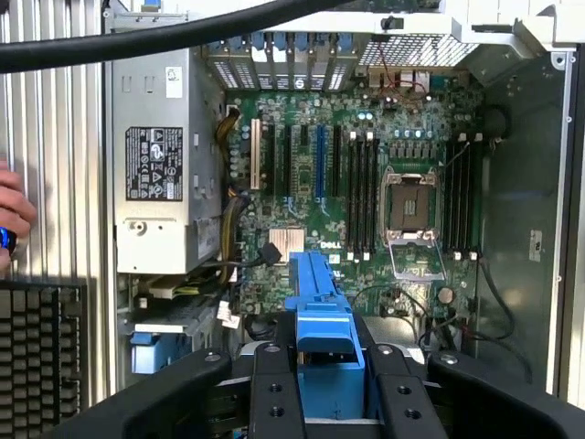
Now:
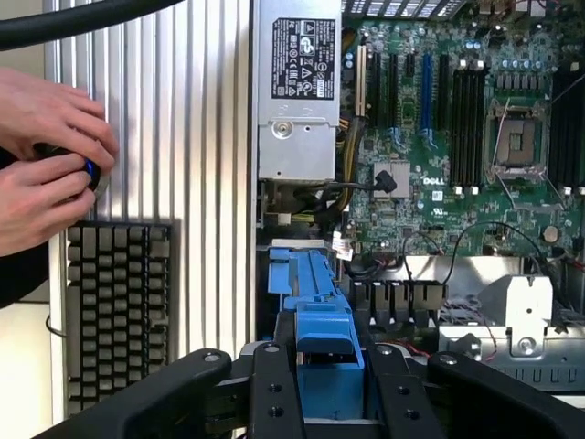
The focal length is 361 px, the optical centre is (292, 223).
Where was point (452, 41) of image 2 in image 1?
[346, 111]
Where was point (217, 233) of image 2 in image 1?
hidden
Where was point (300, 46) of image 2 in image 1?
[150, 152]
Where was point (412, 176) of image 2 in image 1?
[310, 241]
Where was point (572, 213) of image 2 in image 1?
[467, 275]
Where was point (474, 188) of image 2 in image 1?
[366, 255]
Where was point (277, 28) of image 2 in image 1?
[129, 136]
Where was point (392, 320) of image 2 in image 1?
hidden
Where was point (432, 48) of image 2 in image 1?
[327, 118]
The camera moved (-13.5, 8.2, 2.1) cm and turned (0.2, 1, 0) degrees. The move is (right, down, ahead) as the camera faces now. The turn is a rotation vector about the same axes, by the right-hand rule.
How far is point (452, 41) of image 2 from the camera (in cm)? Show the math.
Same point in image 1: (346, 111)
Lens distortion: small
Corrected for the turn = (346, 111) rotated by (-0.2, -1, 0) degrees = (340, 113)
Parallax in x = 340 - 452 = -112 px
Pixels from centre = 340 - 292 = 48 px
Depth = (focal length · move right - pixels from centre · move ahead) / parallax = (361 · (-13.5) - 48 · 2.1) / (-112) = (-4873.5 - 100.8) / (-112) = -4974.3 / (-112) = 44.4 cm
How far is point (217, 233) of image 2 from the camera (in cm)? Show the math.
Same point in image 1: hidden, so can't triangulate
Estimated depth ≈ 46.9 cm
